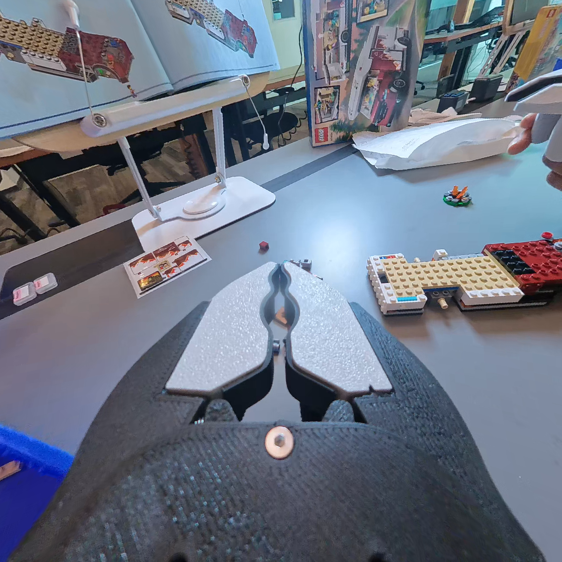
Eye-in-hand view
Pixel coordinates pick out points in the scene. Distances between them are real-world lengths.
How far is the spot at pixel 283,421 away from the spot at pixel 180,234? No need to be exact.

12 inches

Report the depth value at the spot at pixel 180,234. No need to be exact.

14 inches

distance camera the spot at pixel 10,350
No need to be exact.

10 inches

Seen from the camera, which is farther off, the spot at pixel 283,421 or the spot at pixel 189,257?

the spot at pixel 189,257

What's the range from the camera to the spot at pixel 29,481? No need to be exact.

6 inches

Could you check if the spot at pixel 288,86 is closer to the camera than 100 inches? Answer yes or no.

yes

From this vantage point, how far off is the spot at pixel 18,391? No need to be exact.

8 inches

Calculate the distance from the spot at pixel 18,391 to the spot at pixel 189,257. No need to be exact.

8 inches

